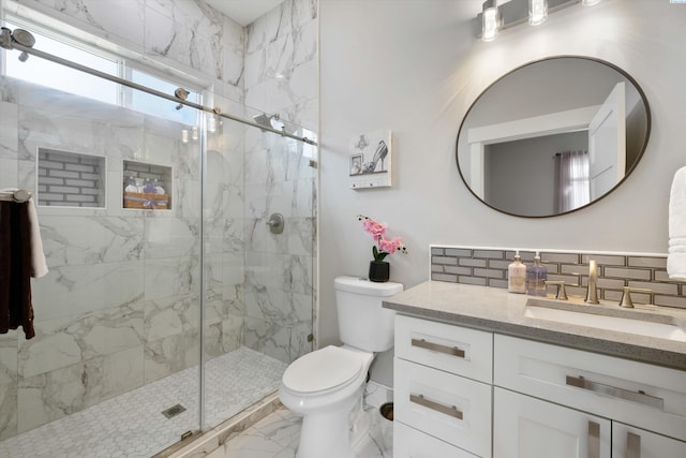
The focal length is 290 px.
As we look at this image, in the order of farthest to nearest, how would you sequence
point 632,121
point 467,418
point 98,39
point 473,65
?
point 98,39 → point 473,65 → point 632,121 → point 467,418

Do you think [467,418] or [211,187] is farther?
[211,187]

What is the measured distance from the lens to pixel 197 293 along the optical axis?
81.8 inches

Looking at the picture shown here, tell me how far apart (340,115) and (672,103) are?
1.61 m

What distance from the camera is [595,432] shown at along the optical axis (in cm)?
78

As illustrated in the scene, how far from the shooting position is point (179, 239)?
84.9 inches

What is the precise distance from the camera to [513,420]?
0.89 m

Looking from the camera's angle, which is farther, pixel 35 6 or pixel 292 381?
pixel 35 6

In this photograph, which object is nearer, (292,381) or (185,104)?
(292,381)

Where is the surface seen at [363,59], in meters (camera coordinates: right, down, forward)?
(0.14, -1.13, 1.91)

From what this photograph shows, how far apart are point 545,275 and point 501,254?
204mm

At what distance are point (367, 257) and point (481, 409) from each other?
1.07 metres

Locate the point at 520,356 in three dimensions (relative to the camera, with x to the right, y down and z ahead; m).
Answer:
(0.55, 0.39, 0.89)

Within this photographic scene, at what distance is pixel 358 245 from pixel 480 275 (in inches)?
30.4

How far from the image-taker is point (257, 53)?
2.58 m

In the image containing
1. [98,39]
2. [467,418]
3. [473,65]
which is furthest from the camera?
[98,39]

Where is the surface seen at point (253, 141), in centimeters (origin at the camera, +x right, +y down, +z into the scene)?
(-69, -68, 222)

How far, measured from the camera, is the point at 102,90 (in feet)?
5.82

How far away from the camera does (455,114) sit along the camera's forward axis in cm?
156

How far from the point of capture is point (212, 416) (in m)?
1.65

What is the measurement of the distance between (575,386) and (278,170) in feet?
6.86

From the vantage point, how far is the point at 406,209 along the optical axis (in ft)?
5.67

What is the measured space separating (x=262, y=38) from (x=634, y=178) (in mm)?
2771
